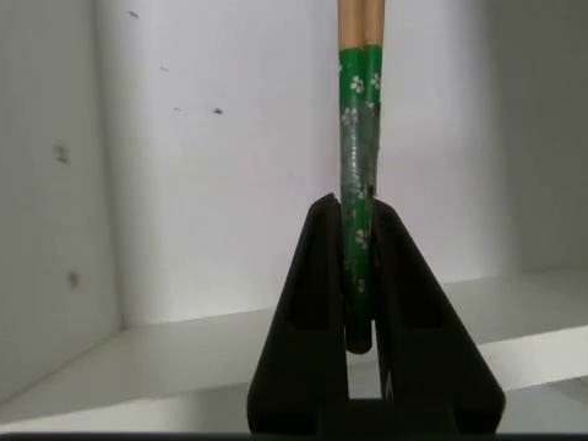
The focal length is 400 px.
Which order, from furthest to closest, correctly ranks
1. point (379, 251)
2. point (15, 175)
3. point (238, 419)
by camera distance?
point (15, 175) → point (238, 419) → point (379, 251)

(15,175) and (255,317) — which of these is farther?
(255,317)

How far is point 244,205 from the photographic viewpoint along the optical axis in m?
0.28

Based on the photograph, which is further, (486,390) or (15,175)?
(15,175)

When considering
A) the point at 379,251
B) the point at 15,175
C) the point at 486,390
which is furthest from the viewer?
the point at 15,175

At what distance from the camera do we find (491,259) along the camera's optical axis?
28.1cm

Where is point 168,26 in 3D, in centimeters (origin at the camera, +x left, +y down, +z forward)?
(8.7, -13.5, 28.0)

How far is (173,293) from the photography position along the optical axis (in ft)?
0.89

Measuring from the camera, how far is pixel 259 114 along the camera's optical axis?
279 millimetres

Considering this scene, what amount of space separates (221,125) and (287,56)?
6.9 centimetres

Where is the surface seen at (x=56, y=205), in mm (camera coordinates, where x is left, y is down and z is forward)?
(116, -7, 201)

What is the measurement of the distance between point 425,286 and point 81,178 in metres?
0.21

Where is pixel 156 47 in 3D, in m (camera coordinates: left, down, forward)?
(0.095, -0.120, 0.279)

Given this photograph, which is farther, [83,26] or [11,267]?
[83,26]

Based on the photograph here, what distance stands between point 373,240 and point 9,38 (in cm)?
18.0

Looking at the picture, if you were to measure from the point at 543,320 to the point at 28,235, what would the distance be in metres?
0.22

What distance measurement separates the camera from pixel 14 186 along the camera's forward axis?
16.8 cm

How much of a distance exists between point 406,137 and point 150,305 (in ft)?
0.70

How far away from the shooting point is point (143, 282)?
269mm

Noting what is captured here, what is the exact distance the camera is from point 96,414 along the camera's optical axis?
12.9cm

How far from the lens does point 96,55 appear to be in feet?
0.91

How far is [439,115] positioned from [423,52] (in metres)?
0.05

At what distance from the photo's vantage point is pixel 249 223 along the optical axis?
0.899 feet
